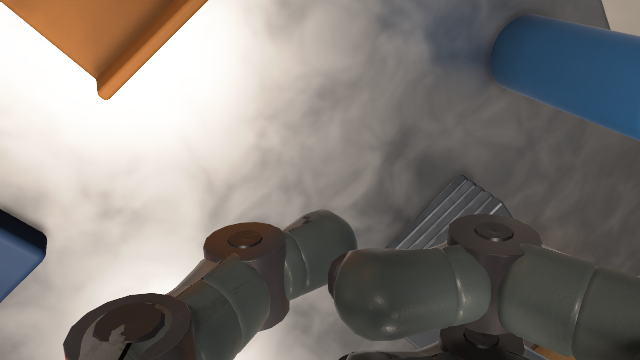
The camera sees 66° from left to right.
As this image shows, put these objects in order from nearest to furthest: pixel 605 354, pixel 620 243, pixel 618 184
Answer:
pixel 605 354 < pixel 618 184 < pixel 620 243

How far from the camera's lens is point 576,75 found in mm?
353

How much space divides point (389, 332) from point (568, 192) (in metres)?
0.555

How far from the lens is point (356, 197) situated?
0.441 metres

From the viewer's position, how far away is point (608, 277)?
74mm

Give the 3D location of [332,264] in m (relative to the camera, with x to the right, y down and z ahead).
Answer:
(0.002, 0.015, 0.088)

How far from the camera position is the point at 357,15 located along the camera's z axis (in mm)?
366

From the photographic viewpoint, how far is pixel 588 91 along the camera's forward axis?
0.346 meters

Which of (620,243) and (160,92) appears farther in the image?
(620,243)

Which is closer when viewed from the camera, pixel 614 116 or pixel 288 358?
pixel 614 116

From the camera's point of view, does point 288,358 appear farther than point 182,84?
Yes

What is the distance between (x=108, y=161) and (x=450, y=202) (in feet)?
0.979

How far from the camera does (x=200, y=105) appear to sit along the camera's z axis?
1.141 ft

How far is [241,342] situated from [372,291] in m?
0.033

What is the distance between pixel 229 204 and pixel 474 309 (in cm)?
32.4

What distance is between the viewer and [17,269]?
1.034 ft

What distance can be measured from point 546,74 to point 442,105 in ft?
0.291

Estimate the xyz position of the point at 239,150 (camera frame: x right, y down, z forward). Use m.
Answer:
(-0.061, -0.022, 0.375)

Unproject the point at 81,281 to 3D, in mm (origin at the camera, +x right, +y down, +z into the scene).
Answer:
(-179, 76, 369)

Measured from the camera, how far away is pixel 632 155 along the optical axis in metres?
0.581

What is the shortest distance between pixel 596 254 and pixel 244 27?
1.814 feet

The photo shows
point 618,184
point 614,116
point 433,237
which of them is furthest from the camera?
point 618,184

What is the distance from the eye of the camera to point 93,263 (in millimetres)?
367
